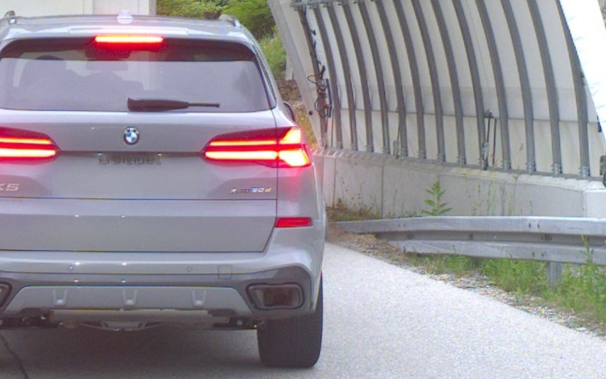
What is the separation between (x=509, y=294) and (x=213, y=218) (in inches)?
240

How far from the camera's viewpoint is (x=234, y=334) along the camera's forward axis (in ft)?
38.9

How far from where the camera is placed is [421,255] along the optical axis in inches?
807

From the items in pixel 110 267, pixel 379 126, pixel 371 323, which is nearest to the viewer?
pixel 110 267

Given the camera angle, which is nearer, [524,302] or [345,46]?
[524,302]

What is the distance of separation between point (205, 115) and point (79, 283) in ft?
3.18

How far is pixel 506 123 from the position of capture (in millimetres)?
23732

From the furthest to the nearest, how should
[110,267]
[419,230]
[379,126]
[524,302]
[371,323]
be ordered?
[379,126] → [419,230] → [524,302] → [371,323] → [110,267]

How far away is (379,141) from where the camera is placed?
2848 cm

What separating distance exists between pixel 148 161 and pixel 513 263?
7.89 m

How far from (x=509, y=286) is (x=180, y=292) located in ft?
22.2

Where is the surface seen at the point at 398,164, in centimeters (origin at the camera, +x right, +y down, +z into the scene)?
(103, -27, 2633)

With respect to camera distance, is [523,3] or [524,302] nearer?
[524,302]

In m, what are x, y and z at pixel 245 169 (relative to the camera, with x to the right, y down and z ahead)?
(-0.26, -0.09, 11.19)

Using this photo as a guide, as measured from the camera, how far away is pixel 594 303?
15.9 metres

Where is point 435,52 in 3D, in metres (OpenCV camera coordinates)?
(1.39, -1.42, 25.48)

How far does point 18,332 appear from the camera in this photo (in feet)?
38.3

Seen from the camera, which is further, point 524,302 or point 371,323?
point 524,302

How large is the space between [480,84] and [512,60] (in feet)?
3.57

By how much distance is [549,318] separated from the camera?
15111 mm

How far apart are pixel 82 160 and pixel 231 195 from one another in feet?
2.28

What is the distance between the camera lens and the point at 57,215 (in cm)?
1105

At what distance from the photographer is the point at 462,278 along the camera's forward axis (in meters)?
18.3
